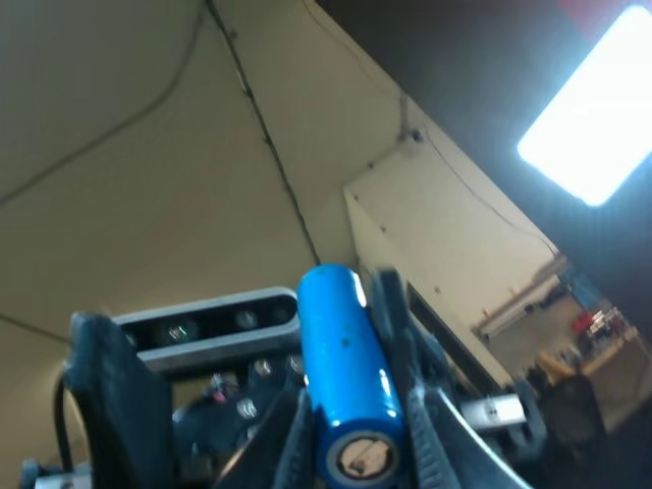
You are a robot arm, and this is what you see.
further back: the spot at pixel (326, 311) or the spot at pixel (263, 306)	the spot at pixel (263, 306)
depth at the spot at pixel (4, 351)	2.97 metres
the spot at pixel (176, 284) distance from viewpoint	3.38 metres
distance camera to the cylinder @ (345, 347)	0.11 metres
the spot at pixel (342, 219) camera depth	3.92 metres
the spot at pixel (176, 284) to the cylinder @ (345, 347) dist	3.38 metres
